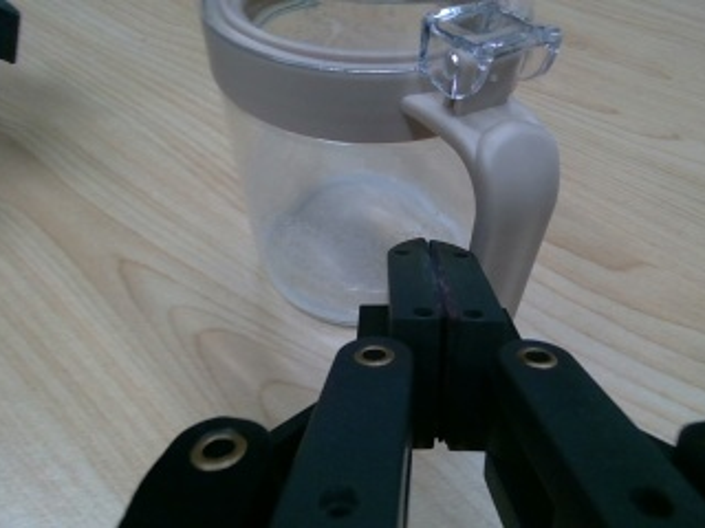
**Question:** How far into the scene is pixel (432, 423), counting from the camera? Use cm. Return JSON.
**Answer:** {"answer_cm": 8.0}

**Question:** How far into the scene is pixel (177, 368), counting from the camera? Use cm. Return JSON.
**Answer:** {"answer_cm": 15.3}

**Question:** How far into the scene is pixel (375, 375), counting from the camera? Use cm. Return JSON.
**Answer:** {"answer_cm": 6.8}

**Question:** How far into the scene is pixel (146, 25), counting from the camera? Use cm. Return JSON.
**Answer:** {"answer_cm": 30.1}

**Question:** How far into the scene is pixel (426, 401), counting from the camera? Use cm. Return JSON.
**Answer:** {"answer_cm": 7.9}

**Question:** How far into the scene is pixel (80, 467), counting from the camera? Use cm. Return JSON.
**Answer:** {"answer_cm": 13.5}

